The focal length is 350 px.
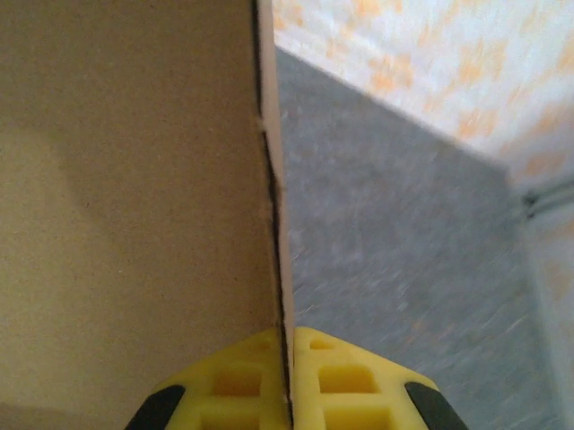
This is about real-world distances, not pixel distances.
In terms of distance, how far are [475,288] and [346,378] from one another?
364mm

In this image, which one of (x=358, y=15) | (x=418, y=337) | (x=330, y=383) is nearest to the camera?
(x=330, y=383)

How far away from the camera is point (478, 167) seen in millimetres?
480

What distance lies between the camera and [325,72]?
0.396m

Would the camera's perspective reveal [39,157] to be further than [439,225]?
No

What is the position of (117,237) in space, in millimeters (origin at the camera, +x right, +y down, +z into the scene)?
(-66, 10, 133)

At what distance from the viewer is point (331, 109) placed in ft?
1.231

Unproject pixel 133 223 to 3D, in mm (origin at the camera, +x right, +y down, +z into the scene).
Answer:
(-60, 4, 133)

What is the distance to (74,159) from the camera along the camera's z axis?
131 millimetres

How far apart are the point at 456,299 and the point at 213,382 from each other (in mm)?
349

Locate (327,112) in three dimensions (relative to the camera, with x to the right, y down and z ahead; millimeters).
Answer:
(39, -106, 371)

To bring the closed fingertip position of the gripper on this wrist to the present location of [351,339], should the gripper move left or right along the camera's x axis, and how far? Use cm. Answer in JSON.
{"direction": "right", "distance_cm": 4.8}

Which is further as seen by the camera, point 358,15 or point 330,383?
point 358,15

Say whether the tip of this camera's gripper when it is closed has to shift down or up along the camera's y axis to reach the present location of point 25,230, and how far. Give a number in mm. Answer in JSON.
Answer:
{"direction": "up", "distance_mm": 28}

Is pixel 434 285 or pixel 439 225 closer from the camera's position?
pixel 434 285

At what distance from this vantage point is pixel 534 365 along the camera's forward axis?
1.231 ft

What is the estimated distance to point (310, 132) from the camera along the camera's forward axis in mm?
348

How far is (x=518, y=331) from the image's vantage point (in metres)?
0.387

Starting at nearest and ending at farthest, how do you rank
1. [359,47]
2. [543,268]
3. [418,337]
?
[418,337] < [359,47] < [543,268]

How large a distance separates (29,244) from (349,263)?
0.769 feet

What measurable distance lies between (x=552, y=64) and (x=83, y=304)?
46.3 cm

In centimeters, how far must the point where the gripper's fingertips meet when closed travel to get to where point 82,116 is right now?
11.3

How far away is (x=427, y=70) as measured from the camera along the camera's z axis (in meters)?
0.385

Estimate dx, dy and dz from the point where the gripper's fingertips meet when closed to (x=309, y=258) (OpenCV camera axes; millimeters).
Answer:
(16, 3, 197)

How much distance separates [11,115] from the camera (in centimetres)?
13.0

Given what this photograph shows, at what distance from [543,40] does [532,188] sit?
28.0cm

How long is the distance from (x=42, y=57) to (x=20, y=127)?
2.8 centimetres
